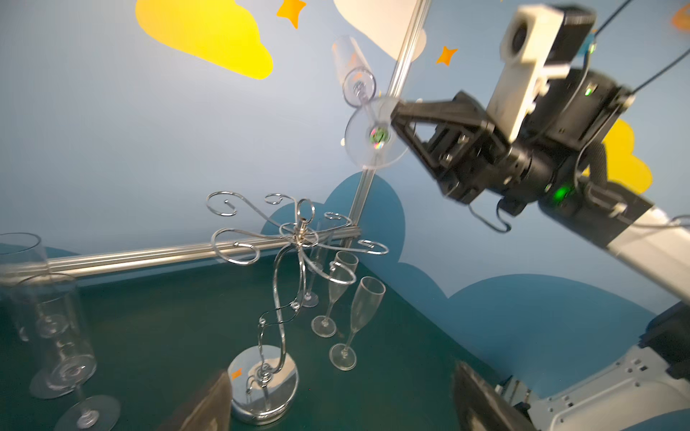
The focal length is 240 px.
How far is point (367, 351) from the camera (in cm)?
61.4
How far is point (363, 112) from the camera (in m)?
0.219
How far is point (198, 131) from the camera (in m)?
0.542
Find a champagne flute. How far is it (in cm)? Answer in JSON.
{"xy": [370, 292], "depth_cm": 47.2}
